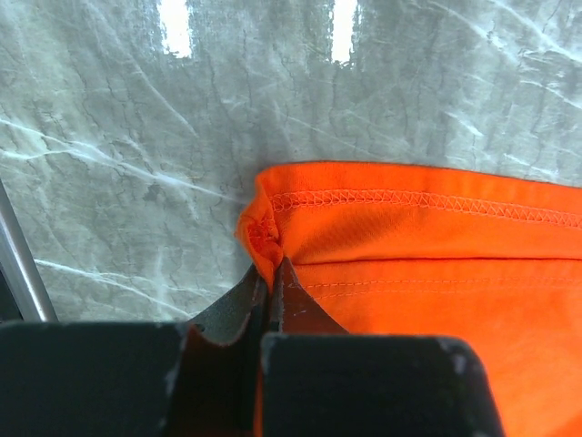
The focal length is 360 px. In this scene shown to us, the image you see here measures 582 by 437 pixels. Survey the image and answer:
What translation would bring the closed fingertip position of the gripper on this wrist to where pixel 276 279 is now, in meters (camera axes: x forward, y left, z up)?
(-0.034, -0.002, -0.001)

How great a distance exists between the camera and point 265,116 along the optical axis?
0.127 m

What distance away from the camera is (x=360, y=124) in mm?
130

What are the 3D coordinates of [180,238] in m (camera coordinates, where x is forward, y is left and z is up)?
(0.150, 0.046, -0.008)

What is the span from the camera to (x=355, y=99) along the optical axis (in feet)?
0.412

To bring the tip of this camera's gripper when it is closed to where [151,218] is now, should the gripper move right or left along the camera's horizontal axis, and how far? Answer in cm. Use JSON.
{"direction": "left", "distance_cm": 5.0}

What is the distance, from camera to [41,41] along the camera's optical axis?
0.110 metres

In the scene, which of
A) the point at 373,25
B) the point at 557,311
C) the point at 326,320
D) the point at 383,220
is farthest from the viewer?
the point at 557,311

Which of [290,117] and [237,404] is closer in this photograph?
[237,404]

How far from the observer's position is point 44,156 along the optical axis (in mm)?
129

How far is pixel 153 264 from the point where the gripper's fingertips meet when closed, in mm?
54

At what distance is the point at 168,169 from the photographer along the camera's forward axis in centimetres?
13.4

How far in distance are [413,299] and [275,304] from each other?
99 millimetres

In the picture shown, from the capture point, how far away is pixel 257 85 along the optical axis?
12.1 cm

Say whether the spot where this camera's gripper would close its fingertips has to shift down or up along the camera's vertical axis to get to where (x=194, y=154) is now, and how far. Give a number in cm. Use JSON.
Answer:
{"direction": "up", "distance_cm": 4.2}

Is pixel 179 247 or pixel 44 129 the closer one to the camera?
pixel 44 129

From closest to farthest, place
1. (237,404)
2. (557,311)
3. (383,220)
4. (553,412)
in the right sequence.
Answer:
(237,404)
(383,220)
(557,311)
(553,412)

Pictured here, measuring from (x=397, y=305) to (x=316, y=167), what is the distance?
0.262ft

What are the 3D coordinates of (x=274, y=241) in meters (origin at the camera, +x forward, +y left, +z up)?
(0.148, 0.006, -0.009)

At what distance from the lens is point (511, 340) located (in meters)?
0.189

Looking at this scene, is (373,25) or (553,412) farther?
(553,412)

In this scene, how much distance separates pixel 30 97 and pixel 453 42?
143mm

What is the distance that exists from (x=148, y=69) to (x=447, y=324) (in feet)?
0.572

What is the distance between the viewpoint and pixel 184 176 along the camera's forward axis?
0.136 meters

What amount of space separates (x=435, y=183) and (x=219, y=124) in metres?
0.087

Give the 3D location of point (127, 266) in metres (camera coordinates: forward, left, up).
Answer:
(0.156, 0.071, -0.020)
